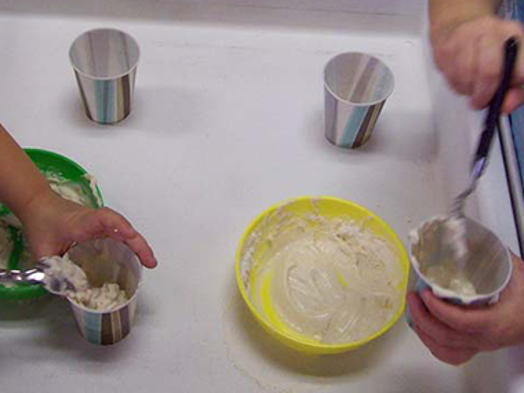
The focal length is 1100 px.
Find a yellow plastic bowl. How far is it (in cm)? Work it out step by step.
Pixel: (327, 213)
Edge pixels: (273, 335), (363, 207)
Size in the image = sqrt((363 - 273)^2 + (335 - 207)^2) = 156 px
Real size: about 13.5 cm
Distance from the camera = focal length * real size / size in the image = 1100 * 13.5 / 156 = 95.2 cm
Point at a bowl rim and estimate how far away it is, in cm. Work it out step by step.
Pixel: (309, 341)
Edge pixels: (235, 270), (406, 290)
Size in the image = sqrt((406 - 235)^2 + (290 - 270)^2) = 172 px
Real size: about 13.7 cm
Distance from the camera = focal length * real size / size in the image = 1100 * 13.7 / 172 = 87.6 cm
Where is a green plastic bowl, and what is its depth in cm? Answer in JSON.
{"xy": [46, 167], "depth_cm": 97.5}
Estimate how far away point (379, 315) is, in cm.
91.5
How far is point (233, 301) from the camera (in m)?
0.93
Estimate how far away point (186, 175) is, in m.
1.01
